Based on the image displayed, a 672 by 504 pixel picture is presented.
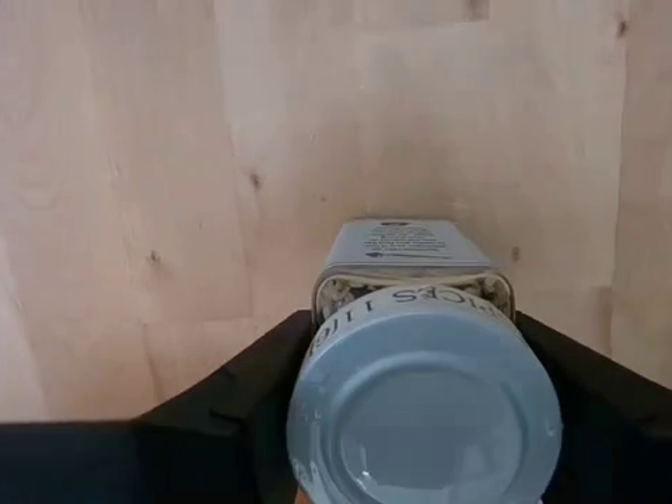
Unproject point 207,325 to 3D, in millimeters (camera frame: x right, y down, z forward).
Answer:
(-50, 29, 184)

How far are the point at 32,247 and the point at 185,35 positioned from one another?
0.100 m

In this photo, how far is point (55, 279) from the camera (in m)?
0.185

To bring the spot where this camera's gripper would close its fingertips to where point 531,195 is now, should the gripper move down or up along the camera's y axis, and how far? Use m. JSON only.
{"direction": "up", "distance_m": 0.041}

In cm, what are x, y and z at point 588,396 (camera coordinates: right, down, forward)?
(3.9, 2.2, 6.7)

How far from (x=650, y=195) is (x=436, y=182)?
0.079 meters

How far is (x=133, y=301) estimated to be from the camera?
18.4 cm

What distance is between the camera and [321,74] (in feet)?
0.520

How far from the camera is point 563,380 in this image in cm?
7.4

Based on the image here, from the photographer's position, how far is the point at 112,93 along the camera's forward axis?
6.56 inches

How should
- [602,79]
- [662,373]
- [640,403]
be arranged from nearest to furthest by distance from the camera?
[640,403]
[602,79]
[662,373]

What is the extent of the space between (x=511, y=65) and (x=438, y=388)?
0.129 m

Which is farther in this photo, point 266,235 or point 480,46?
point 266,235

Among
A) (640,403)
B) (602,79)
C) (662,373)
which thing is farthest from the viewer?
(662,373)

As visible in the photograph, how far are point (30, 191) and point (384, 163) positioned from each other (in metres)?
0.133

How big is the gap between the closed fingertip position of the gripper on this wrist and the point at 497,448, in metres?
0.043

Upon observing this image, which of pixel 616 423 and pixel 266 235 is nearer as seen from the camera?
pixel 616 423

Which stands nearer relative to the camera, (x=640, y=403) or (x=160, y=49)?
(x=640, y=403)

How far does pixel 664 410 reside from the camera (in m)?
0.057

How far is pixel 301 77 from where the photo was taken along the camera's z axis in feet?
0.523

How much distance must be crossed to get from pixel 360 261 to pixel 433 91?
88 millimetres

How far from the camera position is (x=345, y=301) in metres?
0.089

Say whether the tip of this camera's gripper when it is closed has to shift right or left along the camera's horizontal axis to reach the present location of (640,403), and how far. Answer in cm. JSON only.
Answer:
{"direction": "right", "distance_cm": 2.4}

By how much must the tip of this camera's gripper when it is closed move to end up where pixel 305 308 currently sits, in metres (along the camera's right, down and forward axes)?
(-0.030, 0.002, 0.070)

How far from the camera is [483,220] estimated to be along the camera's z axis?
0.540 feet

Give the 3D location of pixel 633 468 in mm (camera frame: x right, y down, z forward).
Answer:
(40, 29, 58)
